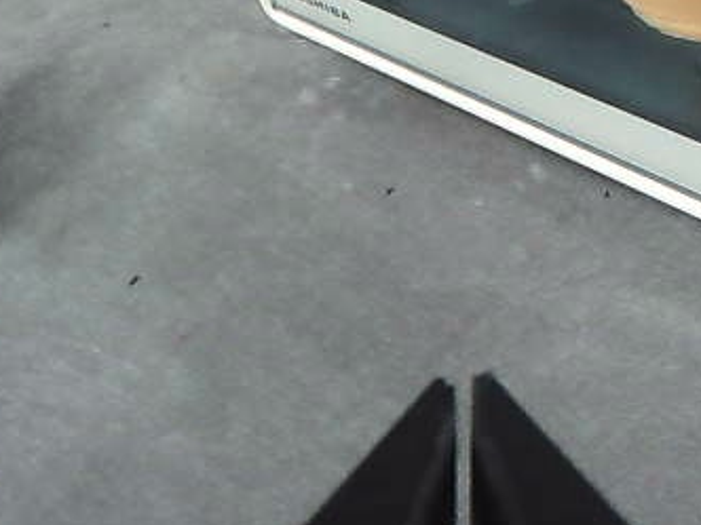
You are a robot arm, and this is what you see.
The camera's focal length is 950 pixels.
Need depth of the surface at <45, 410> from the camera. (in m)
0.432 m from the camera.
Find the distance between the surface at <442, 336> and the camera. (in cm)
Approximately 39.7 cm.
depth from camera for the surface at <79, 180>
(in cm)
Close to 50.2 cm.
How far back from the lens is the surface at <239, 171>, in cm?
Somewhere near 47.6 cm.
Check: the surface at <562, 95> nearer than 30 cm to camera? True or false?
False
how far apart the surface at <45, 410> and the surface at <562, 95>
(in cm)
I get 25.7 cm.
